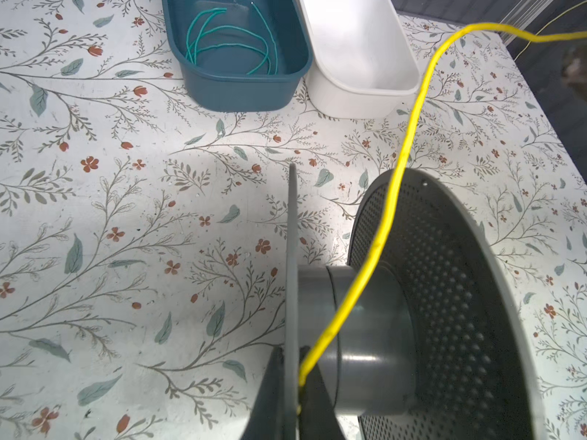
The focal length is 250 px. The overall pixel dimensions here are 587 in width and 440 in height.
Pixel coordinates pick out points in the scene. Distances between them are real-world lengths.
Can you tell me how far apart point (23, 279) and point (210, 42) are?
33.5 centimetres

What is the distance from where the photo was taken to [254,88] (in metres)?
0.28

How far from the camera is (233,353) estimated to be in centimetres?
23.4

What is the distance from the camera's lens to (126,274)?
232 mm

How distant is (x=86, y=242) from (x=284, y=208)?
20.0cm

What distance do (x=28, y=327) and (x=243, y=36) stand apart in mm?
407

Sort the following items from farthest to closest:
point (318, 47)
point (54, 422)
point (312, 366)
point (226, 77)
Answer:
point (318, 47) → point (226, 77) → point (54, 422) → point (312, 366)

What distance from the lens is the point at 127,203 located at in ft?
0.83

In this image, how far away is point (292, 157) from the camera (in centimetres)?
32.7

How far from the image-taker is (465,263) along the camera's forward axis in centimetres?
9.2

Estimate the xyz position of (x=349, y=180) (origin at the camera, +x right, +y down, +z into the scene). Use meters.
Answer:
(0.076, -0.051, 0.339)

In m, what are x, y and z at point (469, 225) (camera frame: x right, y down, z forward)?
(0.066, 0.002, 0.093)

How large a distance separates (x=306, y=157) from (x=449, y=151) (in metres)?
0.26

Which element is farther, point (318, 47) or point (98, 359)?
point (318, 47)

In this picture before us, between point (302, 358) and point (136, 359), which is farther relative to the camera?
point (136, 359)

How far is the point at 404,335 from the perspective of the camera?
124 mm

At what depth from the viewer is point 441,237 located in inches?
4.15
